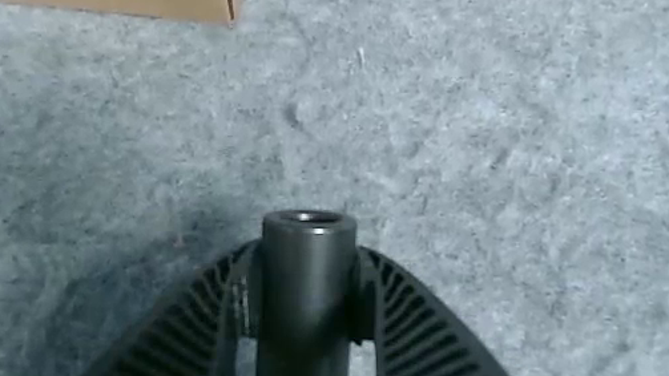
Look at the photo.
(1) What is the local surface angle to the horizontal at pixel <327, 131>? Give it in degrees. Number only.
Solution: 0
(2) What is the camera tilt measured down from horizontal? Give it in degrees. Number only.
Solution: 62
